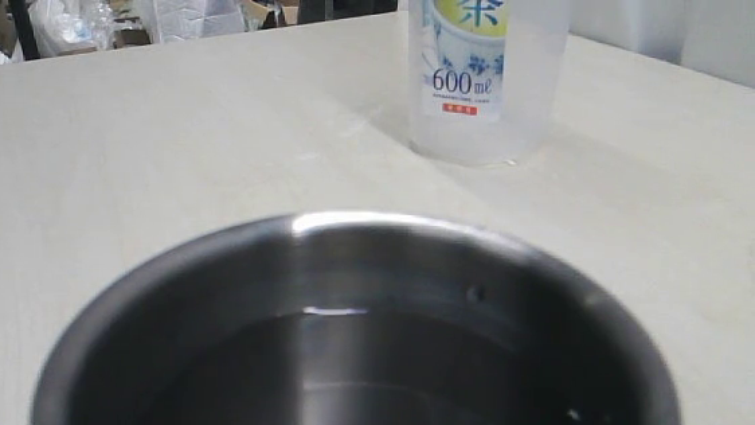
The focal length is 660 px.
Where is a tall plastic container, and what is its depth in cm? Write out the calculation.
Pixel: (484, 57)
Endpoints: (410, 82), (556, 82)
Apparent size = 556 - 410 = 146 px
Actual size ≈ 7.0 cm
Depth = focal length * actual size / apparent size = 660 * 7.0 / 146 = 31.6 cm
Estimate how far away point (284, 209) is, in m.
0.302
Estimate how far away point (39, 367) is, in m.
0.215
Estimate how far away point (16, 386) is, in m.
0.208
